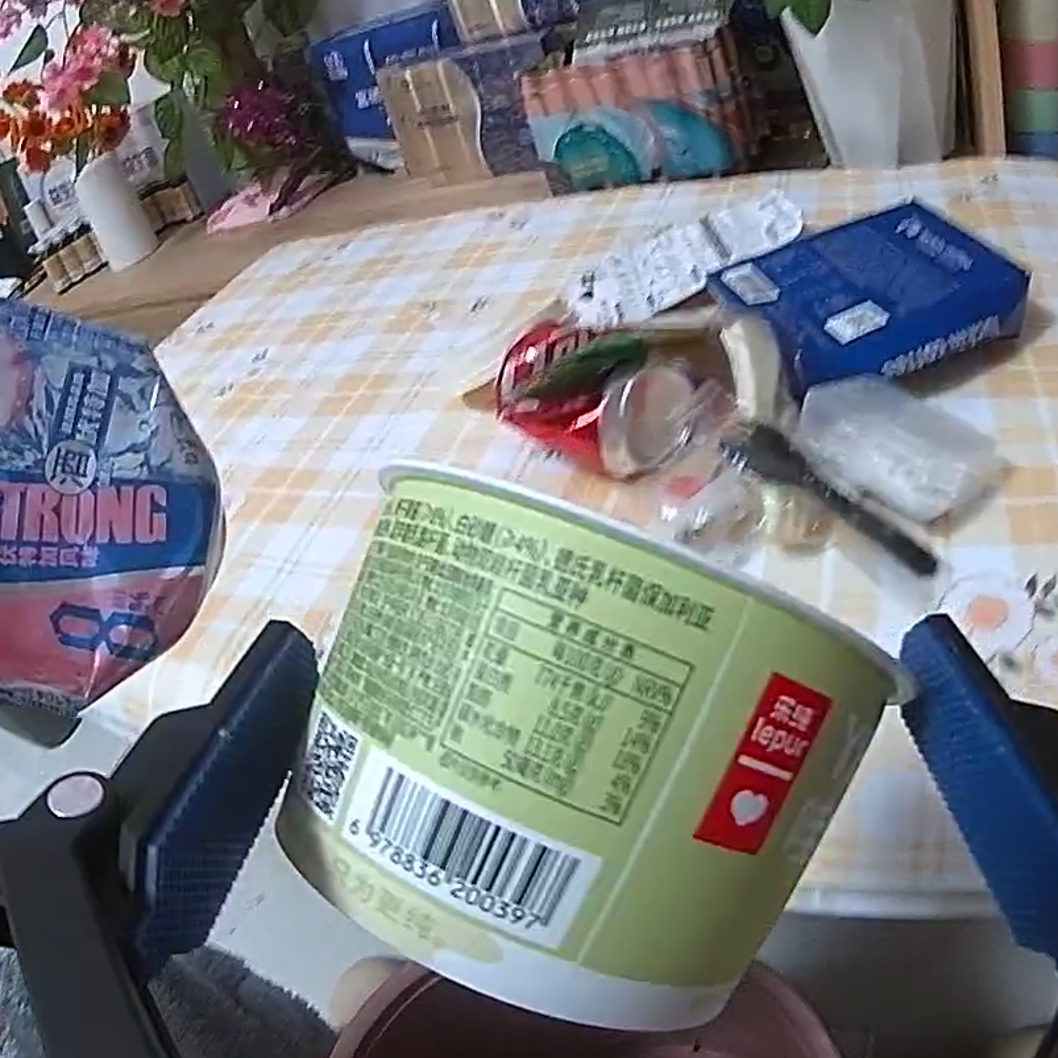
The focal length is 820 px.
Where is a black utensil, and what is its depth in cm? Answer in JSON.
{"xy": [758, 452], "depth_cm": 33.4}
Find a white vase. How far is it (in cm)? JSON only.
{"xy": [875, 71], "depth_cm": 63.7}
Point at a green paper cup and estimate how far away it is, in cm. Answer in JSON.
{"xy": [583, 755], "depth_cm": 7.8}
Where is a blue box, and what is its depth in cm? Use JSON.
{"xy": [897, 291], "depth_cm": 41.1}
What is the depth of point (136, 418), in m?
0.15
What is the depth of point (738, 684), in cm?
8.1
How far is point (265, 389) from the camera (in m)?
0.58
